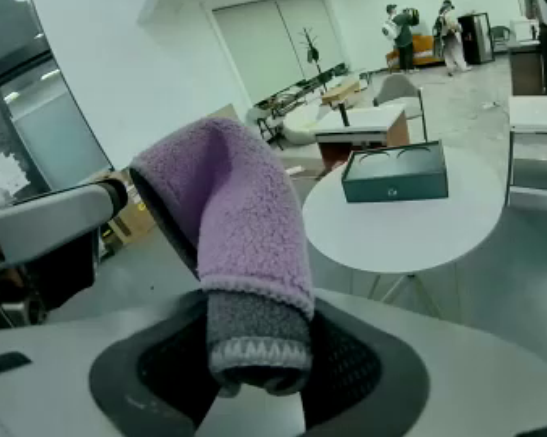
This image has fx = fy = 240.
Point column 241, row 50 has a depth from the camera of 3.63 metres.
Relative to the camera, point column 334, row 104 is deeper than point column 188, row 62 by 1.21 metres.
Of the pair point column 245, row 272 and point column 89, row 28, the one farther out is point column 89, row 28.
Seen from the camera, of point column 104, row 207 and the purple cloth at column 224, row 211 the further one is point column 104, row 207.
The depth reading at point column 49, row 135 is 2.35 metres.
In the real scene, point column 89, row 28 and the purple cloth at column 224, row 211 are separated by 3.82 metres, point to point.
